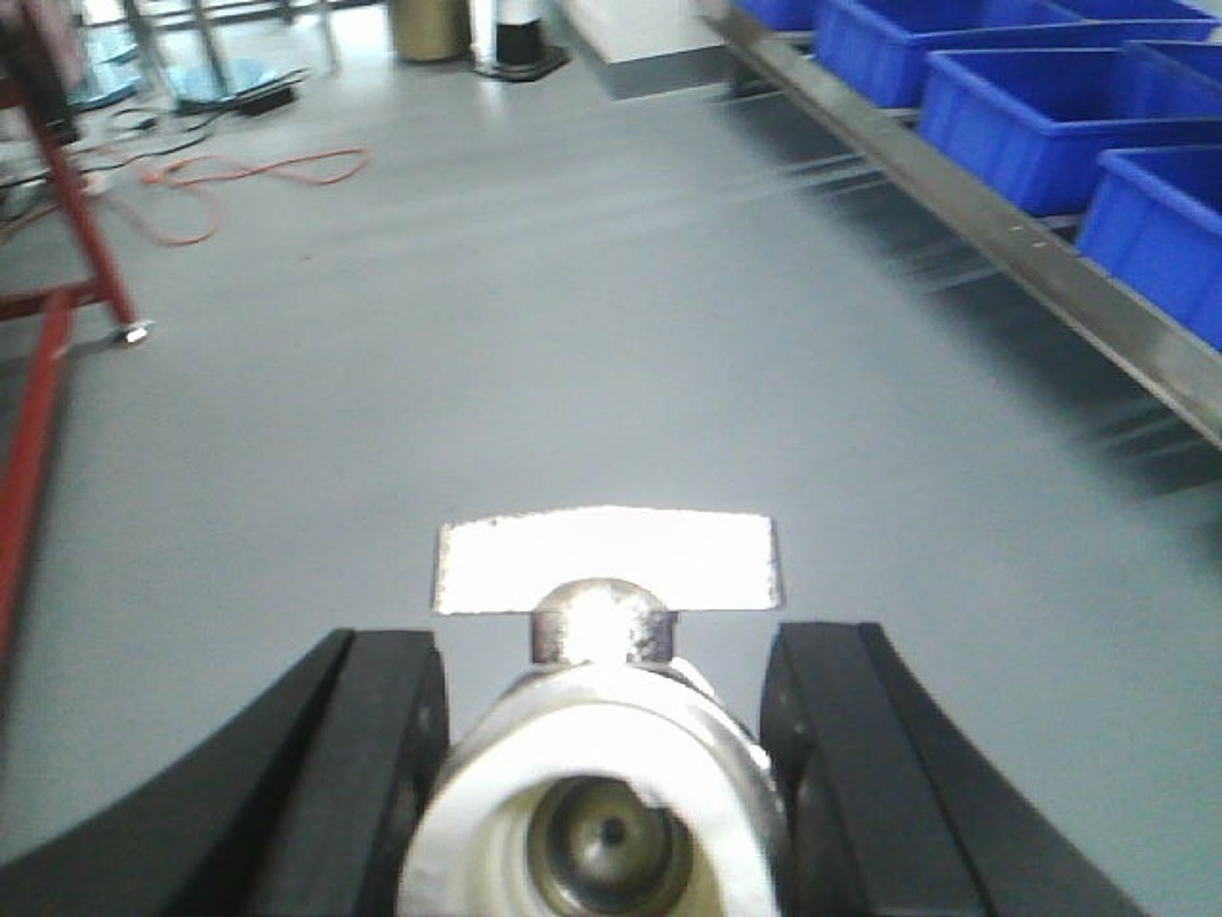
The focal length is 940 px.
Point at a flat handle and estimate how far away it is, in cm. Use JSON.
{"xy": [608, 558], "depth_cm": 14.0}
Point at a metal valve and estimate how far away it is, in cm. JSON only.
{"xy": [596, 791], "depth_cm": 10.9}
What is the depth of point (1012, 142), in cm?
155.3
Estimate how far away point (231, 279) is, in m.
2.35
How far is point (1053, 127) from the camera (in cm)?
145.6
